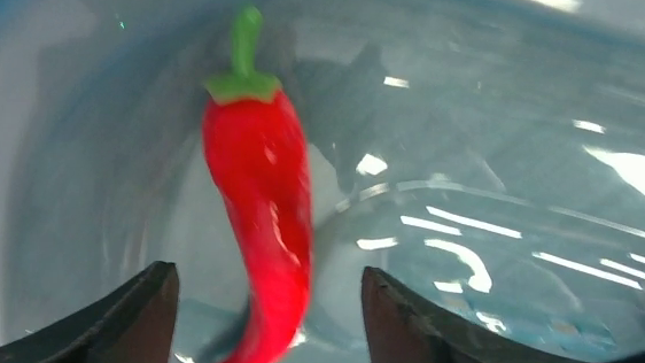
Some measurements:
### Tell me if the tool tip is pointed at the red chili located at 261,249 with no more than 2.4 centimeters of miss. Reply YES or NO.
YES

